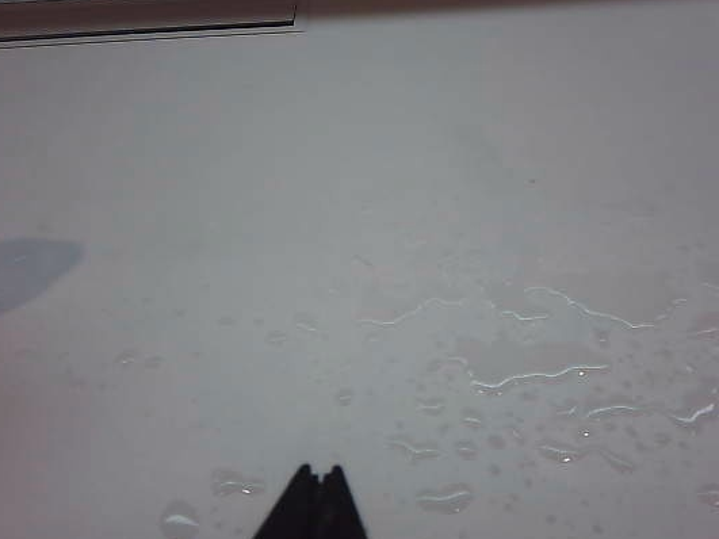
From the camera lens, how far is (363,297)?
298mm

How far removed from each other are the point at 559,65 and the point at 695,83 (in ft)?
0.331

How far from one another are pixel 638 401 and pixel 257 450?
0.149 m

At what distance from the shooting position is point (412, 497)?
218 millimetres

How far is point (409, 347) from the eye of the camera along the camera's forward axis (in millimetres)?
271

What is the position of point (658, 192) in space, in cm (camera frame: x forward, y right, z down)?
(34.7, 17.1, -4.4)

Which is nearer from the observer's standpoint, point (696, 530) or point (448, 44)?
point (696, 530)

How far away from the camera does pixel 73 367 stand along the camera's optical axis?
0.909 feet

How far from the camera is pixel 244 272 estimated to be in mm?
319

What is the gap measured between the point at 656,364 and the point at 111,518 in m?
0.217

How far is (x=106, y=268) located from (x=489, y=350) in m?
0.202

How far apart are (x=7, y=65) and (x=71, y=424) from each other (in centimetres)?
44.3

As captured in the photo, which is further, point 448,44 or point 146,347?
point 448,44

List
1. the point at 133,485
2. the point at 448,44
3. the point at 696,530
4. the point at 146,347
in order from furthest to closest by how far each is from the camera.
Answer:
the point at 448,44, the point at 146,347, the point at 133,485, the point at 696,530

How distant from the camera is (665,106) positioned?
1.400 feet

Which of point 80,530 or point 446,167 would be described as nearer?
point 80,530

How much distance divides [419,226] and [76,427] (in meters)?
0.190

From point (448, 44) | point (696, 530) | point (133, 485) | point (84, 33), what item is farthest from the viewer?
point (84, 33)

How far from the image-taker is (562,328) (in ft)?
0.896

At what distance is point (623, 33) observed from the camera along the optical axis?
21.18 inches

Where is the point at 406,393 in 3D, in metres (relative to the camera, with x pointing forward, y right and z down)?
(0.253, 0.019, 0.051)

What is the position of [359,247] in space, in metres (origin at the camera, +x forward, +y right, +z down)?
(0.328, 0.000, -0.012)

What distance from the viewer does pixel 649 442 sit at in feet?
0.744
